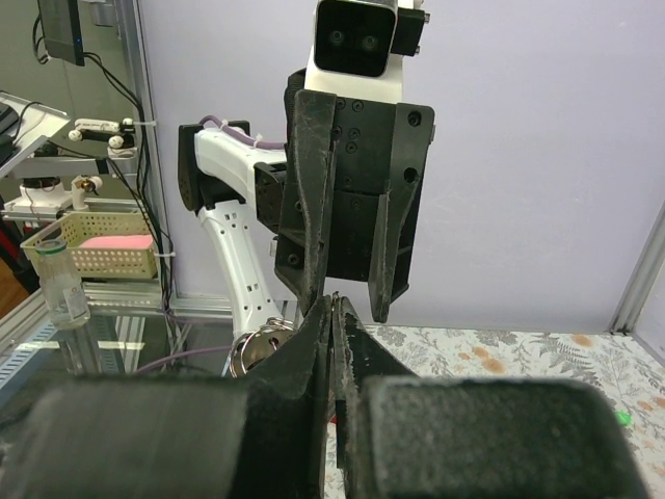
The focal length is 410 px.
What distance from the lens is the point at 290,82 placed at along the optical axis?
0.308 metres

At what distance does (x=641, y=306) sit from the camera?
2.897 ft

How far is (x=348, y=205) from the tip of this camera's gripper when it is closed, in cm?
9.2

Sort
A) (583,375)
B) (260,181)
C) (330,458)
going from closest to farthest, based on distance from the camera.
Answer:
(330,458) < (260,181) < (583,375)

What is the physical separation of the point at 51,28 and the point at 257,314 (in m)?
0.502

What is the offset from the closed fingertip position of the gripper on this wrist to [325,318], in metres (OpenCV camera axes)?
(-0.002, 0.000, -0.030)

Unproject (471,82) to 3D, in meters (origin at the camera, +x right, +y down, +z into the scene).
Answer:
(0.235, -0.299, 0.704)

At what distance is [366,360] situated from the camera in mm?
87

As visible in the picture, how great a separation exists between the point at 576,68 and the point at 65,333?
1.044m

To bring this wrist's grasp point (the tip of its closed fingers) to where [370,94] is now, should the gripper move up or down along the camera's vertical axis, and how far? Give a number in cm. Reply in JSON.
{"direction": "up", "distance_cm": 10.8}

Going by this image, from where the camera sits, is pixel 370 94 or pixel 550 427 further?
pixel 370 94

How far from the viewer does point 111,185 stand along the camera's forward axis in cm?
128.1

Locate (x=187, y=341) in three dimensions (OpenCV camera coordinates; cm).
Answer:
(-29.3, 17.2, 79.8)

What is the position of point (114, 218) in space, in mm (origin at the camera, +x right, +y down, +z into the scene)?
(-610, -98, 1114)

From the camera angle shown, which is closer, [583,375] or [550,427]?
[550,427]

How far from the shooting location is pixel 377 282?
0.564ft

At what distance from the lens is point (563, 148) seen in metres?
0.754

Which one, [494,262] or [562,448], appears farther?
[494,262]

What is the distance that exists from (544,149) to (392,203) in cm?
68.9

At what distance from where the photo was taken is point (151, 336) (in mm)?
781

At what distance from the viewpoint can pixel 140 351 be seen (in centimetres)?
73.9

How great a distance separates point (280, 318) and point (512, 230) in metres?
0.531

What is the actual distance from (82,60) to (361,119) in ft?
1.654

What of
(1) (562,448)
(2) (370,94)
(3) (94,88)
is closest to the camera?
(1) (562,448)

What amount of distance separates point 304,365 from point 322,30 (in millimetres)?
190

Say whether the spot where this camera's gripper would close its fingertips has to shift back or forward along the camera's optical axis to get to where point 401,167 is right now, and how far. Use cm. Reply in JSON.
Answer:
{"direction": "forward", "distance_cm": 5.8}

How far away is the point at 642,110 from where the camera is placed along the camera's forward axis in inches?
28.50
